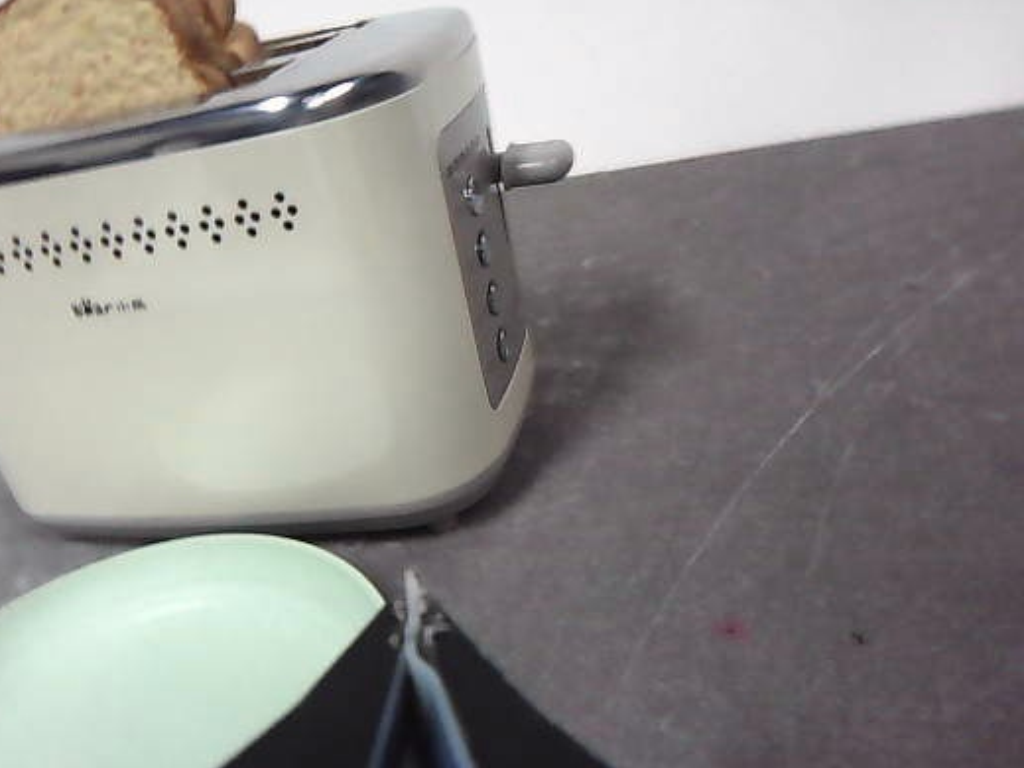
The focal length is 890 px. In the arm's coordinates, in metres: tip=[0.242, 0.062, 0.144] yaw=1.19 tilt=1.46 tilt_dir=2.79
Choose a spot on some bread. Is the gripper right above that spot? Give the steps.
Bread: pixel (65, 64)
Going straight down, the gripper lands: below the image
Offset right in the image ≈ -0.114 m
Offset up in the image ≈ 0.253 m
Image right, in the arm's axes = (cos(yaw), sin(yaw)) = (cos(1.19), sin(1.19)) = (0.372, 0.928)
Image up, in the arm's axes = (-sin(yaw), cos(yaw)) = (-0.928, 0.372)
Move = offset right × image right + offset up × image up = -0.114 × (0.372, 0.928) + 0.253 × (-0.928, 0.372) = (-0.277, -0.012) m
New position = tip + move = (0.242, 0.062) + (-0.277, -0.012) = (-0.035, 0.050) m
Length of the move = √((-0.277)² + (-0.012)²) = 0.277 m
Lined up (within 0.02 m)? 0.277 ≥ 0.02, so no
